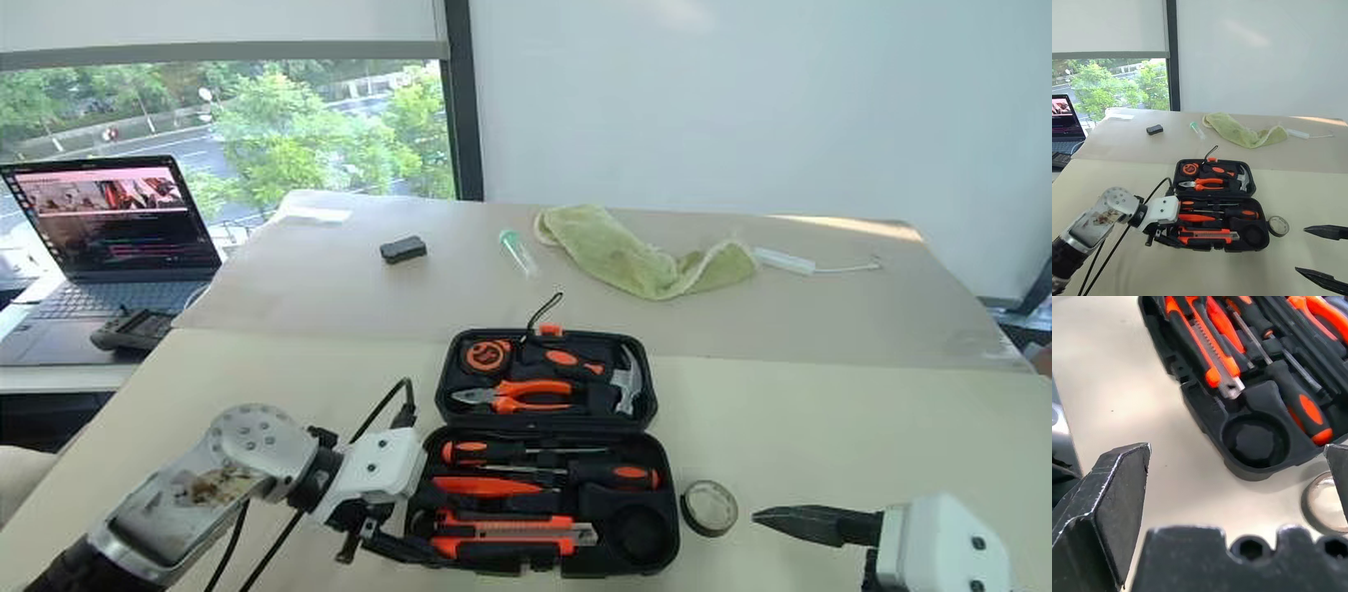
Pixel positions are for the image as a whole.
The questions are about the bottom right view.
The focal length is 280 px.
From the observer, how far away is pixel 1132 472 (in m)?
0.08

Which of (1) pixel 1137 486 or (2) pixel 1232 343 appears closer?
(1) pixel 1137 486

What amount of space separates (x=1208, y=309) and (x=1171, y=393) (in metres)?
0.10

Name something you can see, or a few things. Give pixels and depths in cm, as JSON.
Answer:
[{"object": "round well", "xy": [1254, 439], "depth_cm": 23.0}]

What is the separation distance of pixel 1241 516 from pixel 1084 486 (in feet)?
0.52

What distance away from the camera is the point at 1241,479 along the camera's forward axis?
22.0cm

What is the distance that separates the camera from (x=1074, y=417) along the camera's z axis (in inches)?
9.98

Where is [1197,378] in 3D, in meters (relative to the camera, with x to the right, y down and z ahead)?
(-0.002, -0.058, 0.256)

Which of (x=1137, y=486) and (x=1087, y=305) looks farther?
(x=1087, y=305)

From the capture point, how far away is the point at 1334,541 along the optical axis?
4.9 cm

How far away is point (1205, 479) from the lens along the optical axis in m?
0.22

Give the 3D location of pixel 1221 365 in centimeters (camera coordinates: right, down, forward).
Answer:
(1.9, -7.1, 25.5)

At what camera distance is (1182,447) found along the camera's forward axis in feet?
0.77

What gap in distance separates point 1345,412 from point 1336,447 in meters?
0.18

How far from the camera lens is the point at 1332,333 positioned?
0.29 metres

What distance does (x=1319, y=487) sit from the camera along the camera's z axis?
209 millimetres

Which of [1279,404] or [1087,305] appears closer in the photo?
[1279,404]

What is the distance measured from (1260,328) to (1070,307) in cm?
21.0
